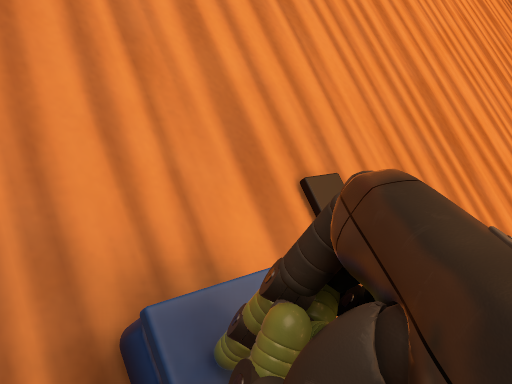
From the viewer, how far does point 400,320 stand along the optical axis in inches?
3.69

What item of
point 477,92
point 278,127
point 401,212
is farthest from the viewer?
point 477,92

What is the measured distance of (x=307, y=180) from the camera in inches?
13.13

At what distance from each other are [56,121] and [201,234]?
0.10m

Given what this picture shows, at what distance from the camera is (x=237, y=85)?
0.35 m

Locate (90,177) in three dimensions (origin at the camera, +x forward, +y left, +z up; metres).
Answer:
(0.244, 0.087, 0.008)

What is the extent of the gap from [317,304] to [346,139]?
25.7cm

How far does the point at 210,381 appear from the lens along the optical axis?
7.25 inches

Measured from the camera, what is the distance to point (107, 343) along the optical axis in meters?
0.21

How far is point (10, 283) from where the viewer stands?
19.8 cm

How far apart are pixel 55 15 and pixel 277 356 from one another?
24.8cm

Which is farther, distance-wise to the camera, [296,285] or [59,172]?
[59,172]

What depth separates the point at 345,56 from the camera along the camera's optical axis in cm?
48.2

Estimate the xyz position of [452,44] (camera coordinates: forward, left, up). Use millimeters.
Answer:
(707, -299, 224)

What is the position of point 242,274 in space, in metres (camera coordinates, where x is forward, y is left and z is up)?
(0.270, 0.008, -0.048)

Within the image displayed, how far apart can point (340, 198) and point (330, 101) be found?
0.30 m

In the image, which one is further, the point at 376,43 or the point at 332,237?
the point at 376,43

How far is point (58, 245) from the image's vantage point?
0.712ft

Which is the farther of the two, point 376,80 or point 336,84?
point 376,80

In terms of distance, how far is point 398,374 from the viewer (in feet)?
0.29

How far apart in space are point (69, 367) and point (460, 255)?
16.8 cm

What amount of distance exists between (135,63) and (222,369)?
204 millimetres

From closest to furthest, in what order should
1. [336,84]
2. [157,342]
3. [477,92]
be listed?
[157,342], [336,84], [477,92]
